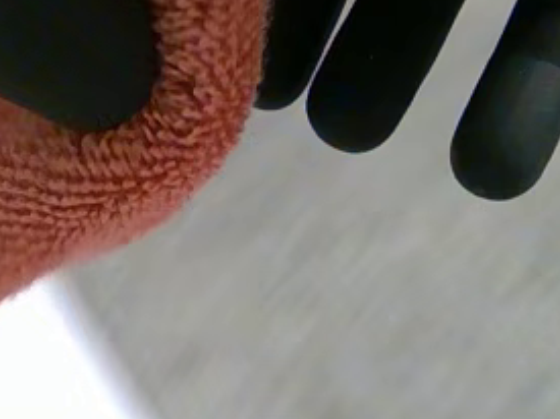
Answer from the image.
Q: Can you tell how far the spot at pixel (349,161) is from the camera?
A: Depth: 71.7 cm.
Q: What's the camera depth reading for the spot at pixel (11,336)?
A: 67.9 cm.
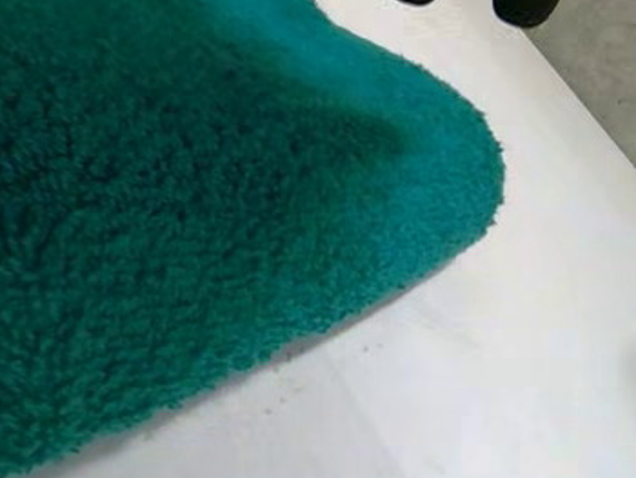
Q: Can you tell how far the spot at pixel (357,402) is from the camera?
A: Depth: 19.1 cm.
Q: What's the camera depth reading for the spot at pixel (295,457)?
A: 16.5 cm.
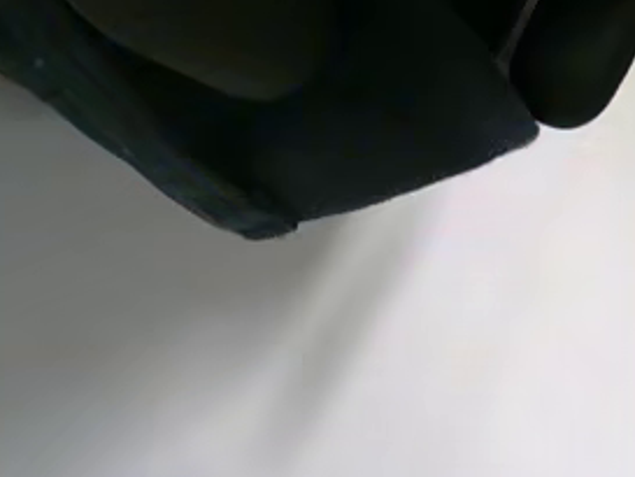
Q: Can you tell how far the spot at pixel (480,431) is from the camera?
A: Depth: 26.5 cm.
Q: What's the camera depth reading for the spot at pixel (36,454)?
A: 18.2 cm.
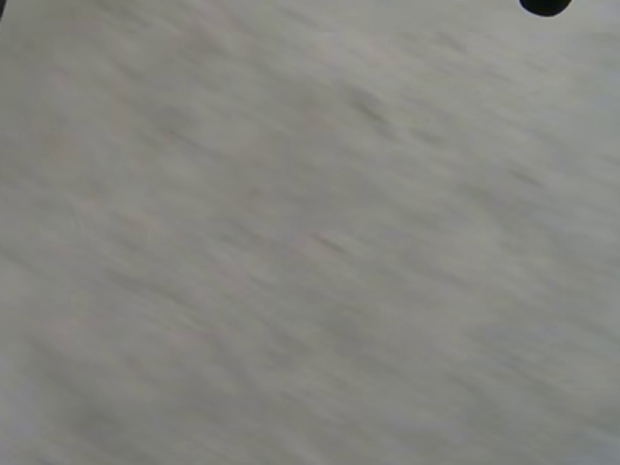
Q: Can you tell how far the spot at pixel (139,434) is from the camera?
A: Depth: 57.2 cm.
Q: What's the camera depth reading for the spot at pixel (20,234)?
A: 58.9 cm.
